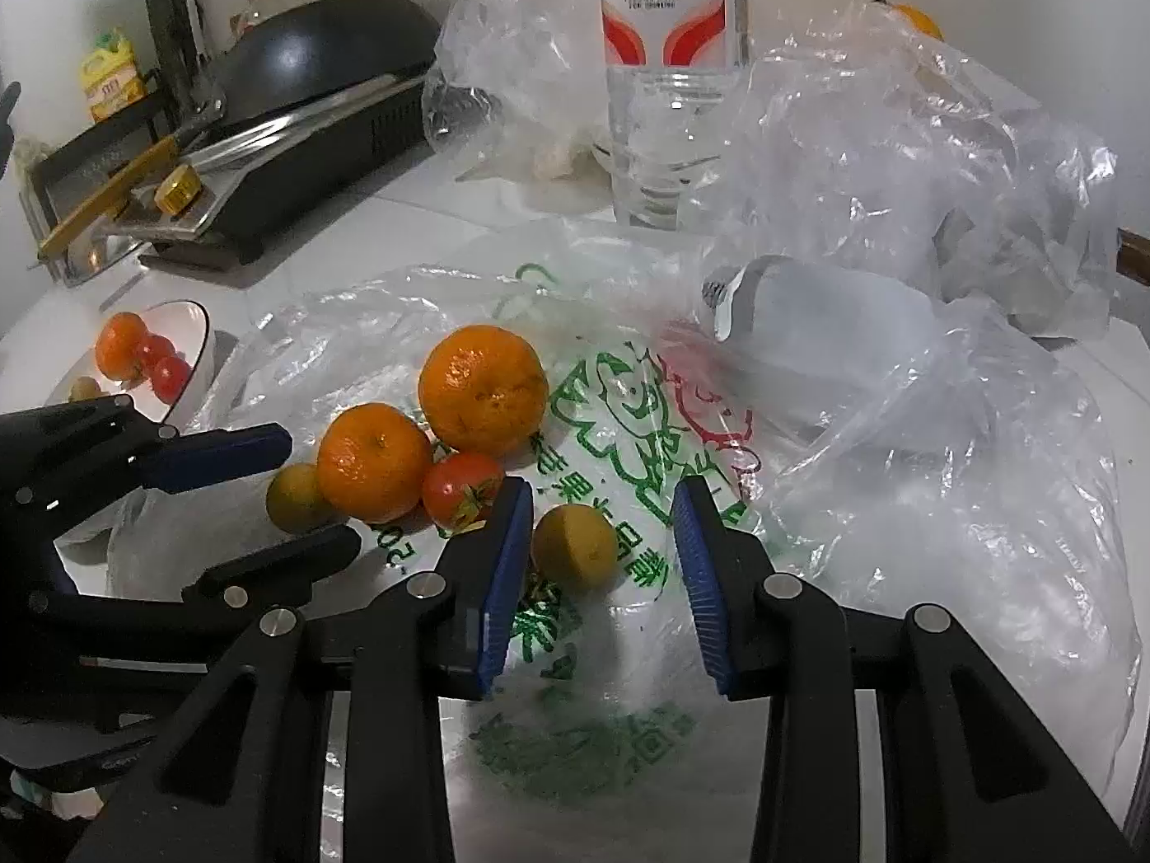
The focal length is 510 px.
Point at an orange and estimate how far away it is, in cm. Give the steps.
Pixel: (483, 391)
Endpoints: (447, 336), (519, 444)
Size in pixels = √((519 - 447)² + (444 - 336)²) = 130 px
Physical size ≈ 4.3 cm
Depth = focal length × physical size / size in pixels = 510 × 4.3 / 130 = 16.9 cm
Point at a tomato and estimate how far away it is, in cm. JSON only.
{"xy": [460, 488], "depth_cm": 14.4}
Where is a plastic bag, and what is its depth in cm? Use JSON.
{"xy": [876, 149], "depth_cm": 12.4}
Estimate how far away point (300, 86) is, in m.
0.36
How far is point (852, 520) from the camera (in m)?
0.12
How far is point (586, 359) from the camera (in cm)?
19.2
